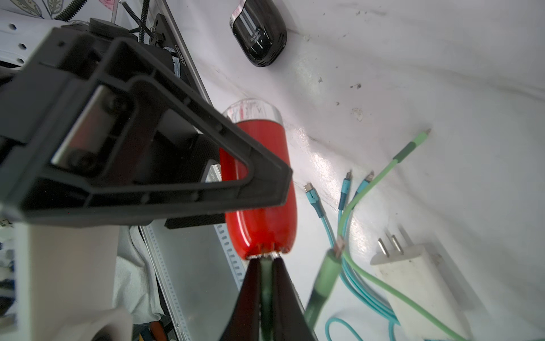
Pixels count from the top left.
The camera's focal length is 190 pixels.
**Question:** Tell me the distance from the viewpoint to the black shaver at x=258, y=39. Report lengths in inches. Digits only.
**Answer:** 8.1

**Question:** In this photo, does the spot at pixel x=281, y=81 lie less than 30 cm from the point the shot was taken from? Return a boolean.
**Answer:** True

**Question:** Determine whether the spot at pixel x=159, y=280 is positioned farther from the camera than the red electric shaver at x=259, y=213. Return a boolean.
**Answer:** True

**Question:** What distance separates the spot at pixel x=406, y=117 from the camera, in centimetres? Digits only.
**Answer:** 16.2

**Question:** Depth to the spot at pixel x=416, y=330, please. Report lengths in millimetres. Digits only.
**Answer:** 160

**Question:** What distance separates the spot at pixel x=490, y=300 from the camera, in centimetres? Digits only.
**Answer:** 15.1

